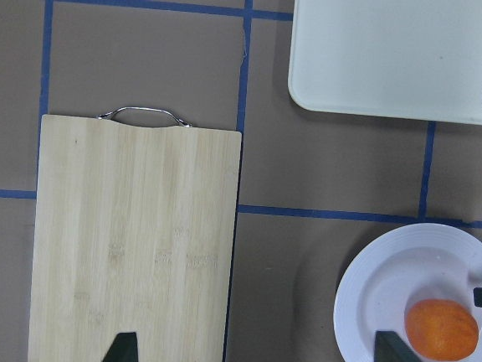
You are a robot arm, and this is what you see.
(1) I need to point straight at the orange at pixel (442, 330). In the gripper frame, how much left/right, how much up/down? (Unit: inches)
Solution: To line the gripper up with the orange at pixel (442, 330) in its own frame, it should move 9.3 in to the right and 4.6 in down.
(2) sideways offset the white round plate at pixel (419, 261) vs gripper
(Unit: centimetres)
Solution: The off-center distance of the white round plate at pixel (419, 261) from the gripper centerline is 23.5 cm to the right.
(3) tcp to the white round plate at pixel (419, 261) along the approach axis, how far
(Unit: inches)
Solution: Counting only the direction the gripper points, the white round plate at pixel (419, 261) is ahead of the jaw tips by 12.7 in.
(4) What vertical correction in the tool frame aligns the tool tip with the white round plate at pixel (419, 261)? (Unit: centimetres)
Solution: For the arm to point straight at the white round plate at pixel (419, 261), its up/down shift in gripper coordinates is 5.2 cm down.
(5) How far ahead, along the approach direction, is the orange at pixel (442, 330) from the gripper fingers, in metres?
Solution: In the gripper's forward direction, the gap from the tips to the orange at pixel (442, 330) measures 0.265 m.
